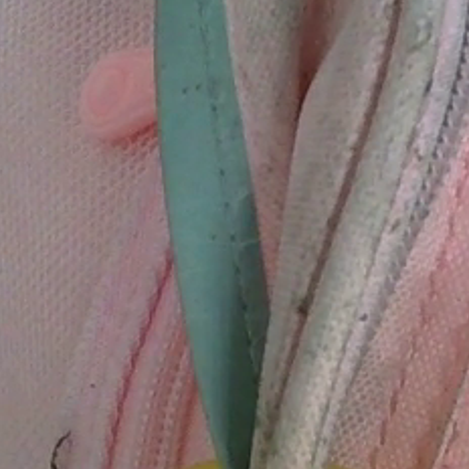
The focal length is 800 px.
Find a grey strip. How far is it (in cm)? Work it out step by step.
Pixel: (201, 120)
Opposite edges: (163, 174), (247, 162)
Size in pixels = √((247 - 163)² + (174 - 162)²) = 85 px
Physical size ≈ 1.1 cm
Distance from the camera = focal length · physical size / size in pixels = 800 · 1.1 / 85 = 10.4 cm
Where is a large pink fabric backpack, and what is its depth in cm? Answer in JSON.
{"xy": [425, 128], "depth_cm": 8.4}
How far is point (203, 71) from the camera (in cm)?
10.8
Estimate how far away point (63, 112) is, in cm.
15.1
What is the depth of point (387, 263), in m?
0.080
